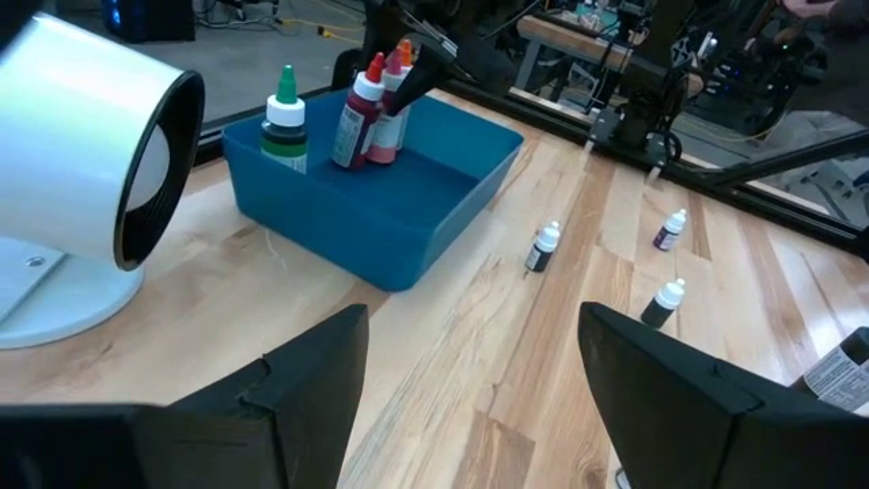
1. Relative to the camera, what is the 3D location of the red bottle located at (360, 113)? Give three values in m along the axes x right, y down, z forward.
(-0.075, -0.132, 0.427)
